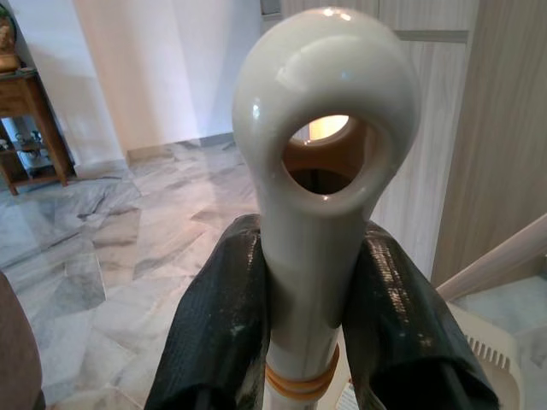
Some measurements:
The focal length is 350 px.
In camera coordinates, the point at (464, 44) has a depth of 74.8 centimetres.
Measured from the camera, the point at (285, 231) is 6.5 centimetres away.
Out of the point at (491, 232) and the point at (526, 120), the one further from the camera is the point at (491, 232).
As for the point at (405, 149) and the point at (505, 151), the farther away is the point at (505, 151).
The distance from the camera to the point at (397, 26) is 93.0 centimetres.
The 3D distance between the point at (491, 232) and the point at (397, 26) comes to 62.2 centimetres.
